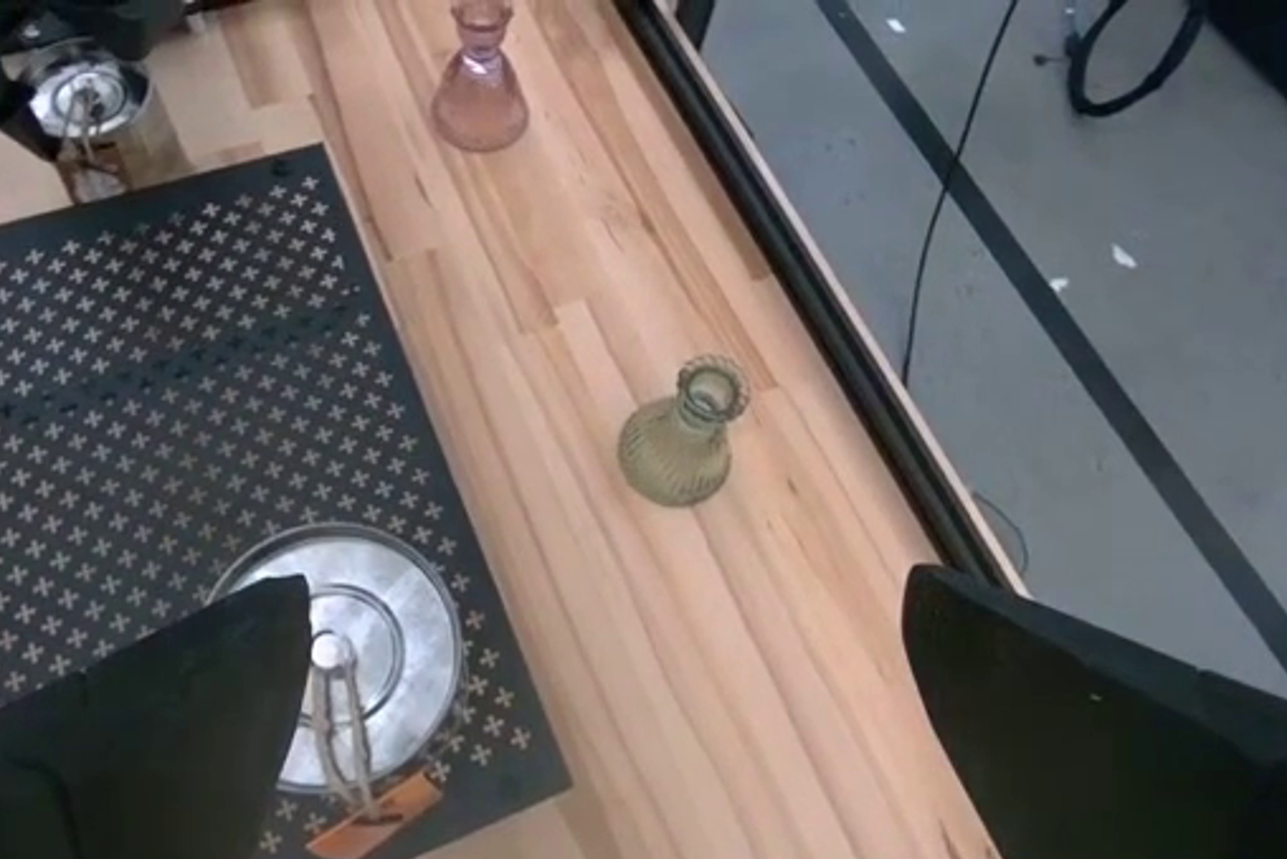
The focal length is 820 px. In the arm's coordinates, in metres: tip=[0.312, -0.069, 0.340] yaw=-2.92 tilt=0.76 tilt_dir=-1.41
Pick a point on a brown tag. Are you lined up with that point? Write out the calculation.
Brown tag: at (350, 839)
Spot straight below the gripper: (530, 734)
Offset right in the picture ≈ -0.054 m
Offset up in the picture ≈ -0.035 m
Picture right, in the arm's axes = (cos(yaw), sin(yaw)) = (cos(-2.92), sin(-2.92)) = (-0.976, -0.220)
Picture up, in the arm's axes = (-sin(yaw), cos(yaw)) = (0.220, -0.976)
Move = offset right × picture right + offset up × picture up = -0.054 × (-0.976, -0.220) + (-0.035) × (0.220, -0.976) = (0.045, 0.046) m
New position = tip + move = (0.312, -0.069) + (0.045, 0.046) = (0.357, -0.023) m
Length of the move = √(0.045² + 0.046²) = 0.064 m
Lined up (within 0.02 m)? 0.064 ≥ 0.02, so no
